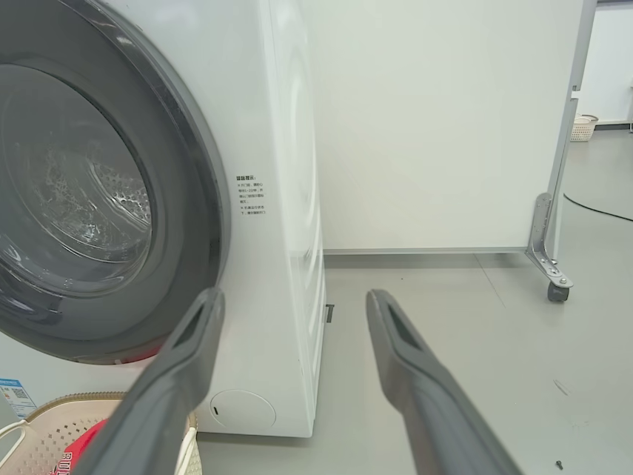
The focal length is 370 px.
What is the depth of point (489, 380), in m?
0.668
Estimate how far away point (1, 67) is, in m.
0.338
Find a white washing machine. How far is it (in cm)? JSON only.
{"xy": [84, 128], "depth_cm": 39.8}
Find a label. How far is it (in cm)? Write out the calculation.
Position in the image: (249, 184)
Opposite edges: (248, 175), (254, 215)
Size in pixels = sqrt((254 - 248)**2 + (215 - 175)**2) = 40 px
True size ~ 4.3 cm
Depth = focal length * true size / size in pixels = 370 * 4.3 / 40 = 39.8 cm
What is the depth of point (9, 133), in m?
0.412
